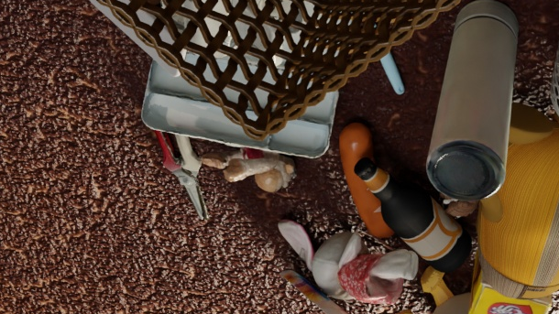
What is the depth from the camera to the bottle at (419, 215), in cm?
96.8
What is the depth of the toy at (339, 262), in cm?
102.6
